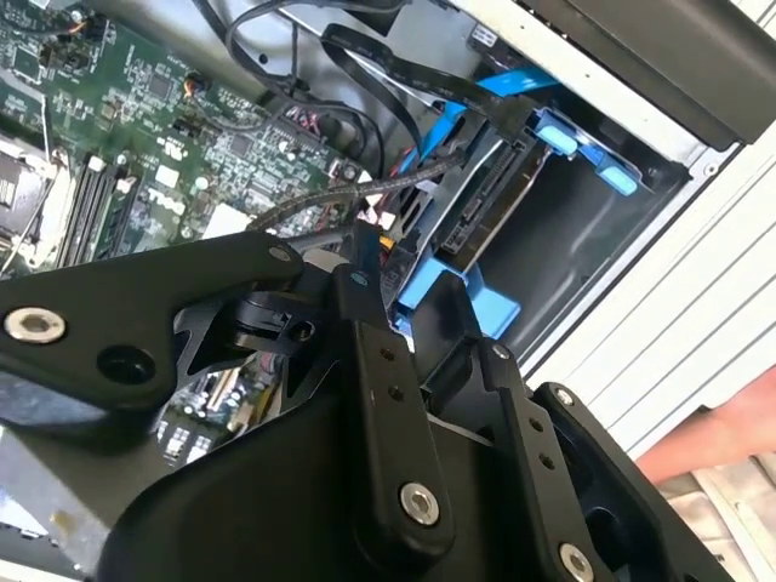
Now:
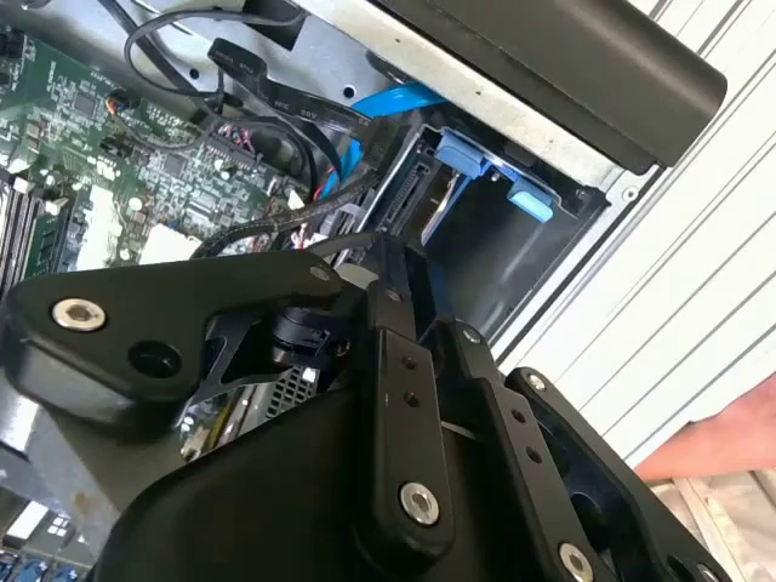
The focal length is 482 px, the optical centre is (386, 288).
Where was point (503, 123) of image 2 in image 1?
[605, 103]
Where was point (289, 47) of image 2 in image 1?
[384, 34]
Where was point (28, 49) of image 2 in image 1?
[109, 33]
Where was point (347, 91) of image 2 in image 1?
hidden
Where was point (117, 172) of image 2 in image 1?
[184, 153]
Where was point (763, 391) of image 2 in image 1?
[773, 377]
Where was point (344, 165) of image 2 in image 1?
[423, 145]
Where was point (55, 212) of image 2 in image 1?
[126, 190]
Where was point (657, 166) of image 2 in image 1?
[738, 144]
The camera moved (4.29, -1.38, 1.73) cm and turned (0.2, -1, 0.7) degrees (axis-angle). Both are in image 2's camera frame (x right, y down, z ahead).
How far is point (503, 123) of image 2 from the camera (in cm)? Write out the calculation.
In image 1: (605, 103)
Lens distortion: small
Corrected for the turn = (605, 103) rotated by (-0.2, 1, -0.7) degrees = (613, 101)
Disparity in x = 613 − 503 = 110 px
Pixels from centre = 613 − 386 = 227 px
Depth = (focal length × move right − pixels from centre × move ahead) ÷ disparity = (482 × 4.29 − 227 × 1.73) ÷ 110 = (2067.78 − 392.71) ÷ 110 = 1675.07 ÷ 110 = 15.2 cm
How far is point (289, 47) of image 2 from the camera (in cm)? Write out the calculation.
In image 1: (384, 34)
Lens distortion: small
Corrected for the turn = (384, 34) rotated by (-0.2, 1, -0.7) degrees = (389, 36)
Disparity in x = 389 − 289 = 100 px
Pixels from centre = 389 − 386 = 3 px
Depth = (focal length × move right − pixels from centre × move ahead) ÷ disparity = (482 × 4.29 − 3 × 1.73) ÷ 100 = (2067.78 − 5.19) ÷ 100 = 2062.59 ÷ 100 = 20.6 cm
